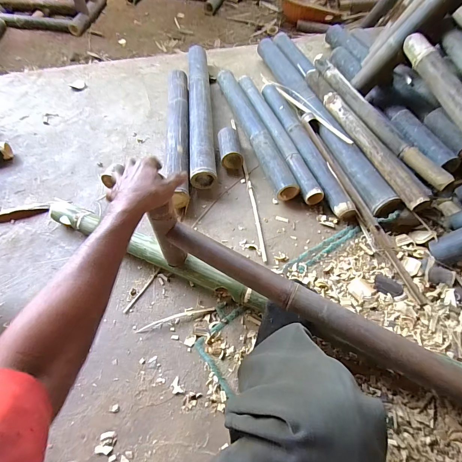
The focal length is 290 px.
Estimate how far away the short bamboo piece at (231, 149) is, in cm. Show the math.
Opposite edges: (226, 127), (233, 171)
Real size ≈ 15.2 cm
Size in the image = sqrt((233 - 226)^2 + (171 - 127)^2) = 45 px
Depth = focal length * real size / size in the image = 290 * 15.2 / 45 = 98.0 cm
